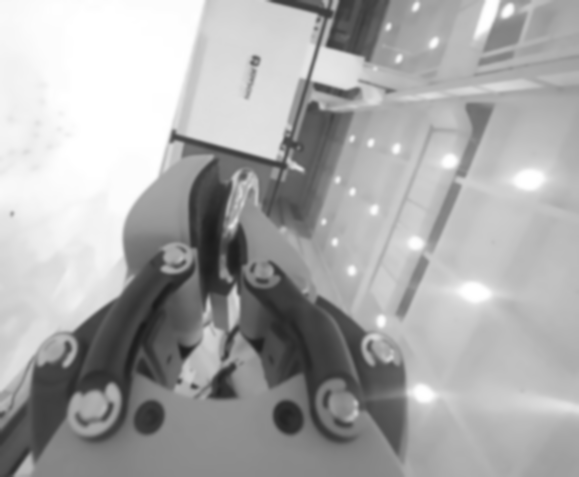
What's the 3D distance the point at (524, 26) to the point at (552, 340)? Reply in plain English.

Between the point at (524, 26) and the point at (552, 340), the distance is 5.30 m.

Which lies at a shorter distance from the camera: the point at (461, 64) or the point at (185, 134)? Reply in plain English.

Comparing the point at (461, 64) with the point at (185, 134), the nearer to the camera is the point at (185, 134).

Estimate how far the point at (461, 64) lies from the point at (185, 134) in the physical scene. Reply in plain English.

The vector from the point at (185, 134) to the point at (461, 64) has a length of 6.32 m.

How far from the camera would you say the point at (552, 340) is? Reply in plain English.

The depth at the point at (552, 340) is 5.95 m.

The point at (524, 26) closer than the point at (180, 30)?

No.

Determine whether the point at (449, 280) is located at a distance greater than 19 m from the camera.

No.

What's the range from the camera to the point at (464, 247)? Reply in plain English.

By my estimate, the point at (464, 247) is 7.47 m from the camera.

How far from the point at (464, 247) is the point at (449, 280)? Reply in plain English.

Going straight from the point at (449, 280) to the point at (464, 247) covers 0.75 m.

